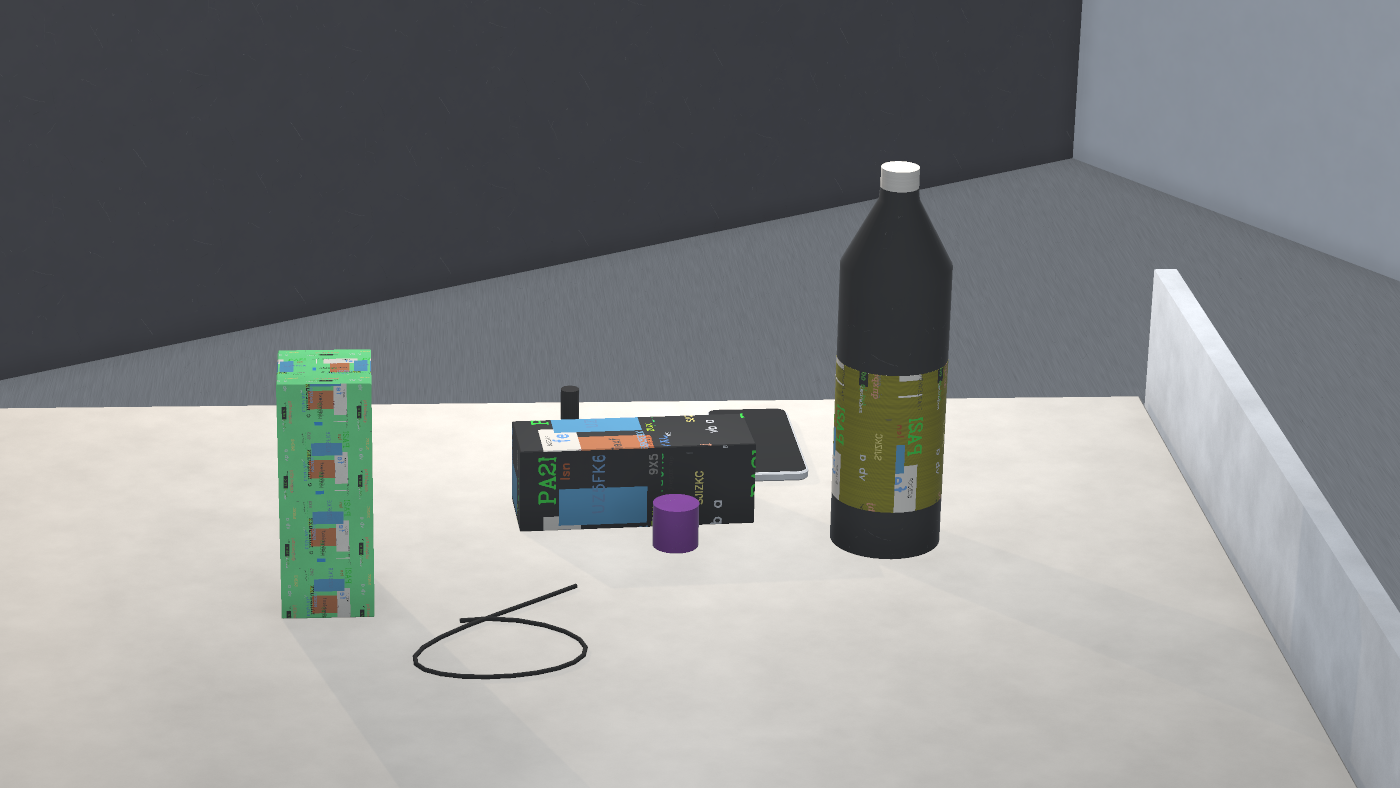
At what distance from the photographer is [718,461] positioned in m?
2.775

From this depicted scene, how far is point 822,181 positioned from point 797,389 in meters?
0.892

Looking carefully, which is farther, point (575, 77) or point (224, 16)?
point (575, 77)

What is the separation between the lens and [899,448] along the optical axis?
2.703 metres

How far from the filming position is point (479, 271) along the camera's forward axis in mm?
5683

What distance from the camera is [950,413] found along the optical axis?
3.037m

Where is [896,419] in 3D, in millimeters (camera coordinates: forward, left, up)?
(2694, -153, -20)

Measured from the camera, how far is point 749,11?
5.850 meters

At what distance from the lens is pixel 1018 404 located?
306.1cm

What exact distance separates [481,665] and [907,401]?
0.405 m

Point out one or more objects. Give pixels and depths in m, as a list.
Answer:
- box (630, 470): 2.767 m
- cylinder (675, 523): 2.729 m

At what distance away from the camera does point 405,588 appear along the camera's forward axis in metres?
2.665

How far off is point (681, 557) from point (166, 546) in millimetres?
407

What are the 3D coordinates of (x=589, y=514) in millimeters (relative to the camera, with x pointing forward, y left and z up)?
(2775, 89, -97)

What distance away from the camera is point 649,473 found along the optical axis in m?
2.770

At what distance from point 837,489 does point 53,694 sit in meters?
0.646

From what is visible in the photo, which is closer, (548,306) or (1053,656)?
(1053,656)

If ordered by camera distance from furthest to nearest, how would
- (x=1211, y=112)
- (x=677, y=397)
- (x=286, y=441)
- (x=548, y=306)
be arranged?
(x=1211, y=112) > (x=548, y=306) > (x=677, y=397) > (x=286, y=441)
